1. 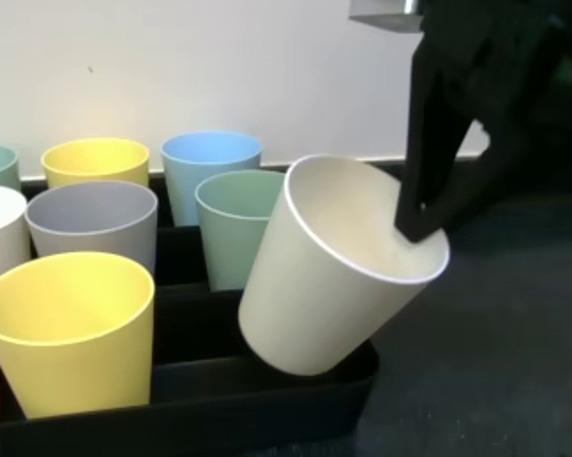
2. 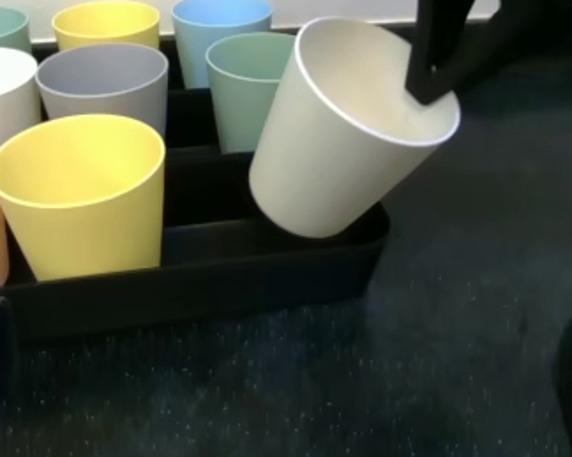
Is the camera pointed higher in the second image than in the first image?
No
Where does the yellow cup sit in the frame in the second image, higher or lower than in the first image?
Higher
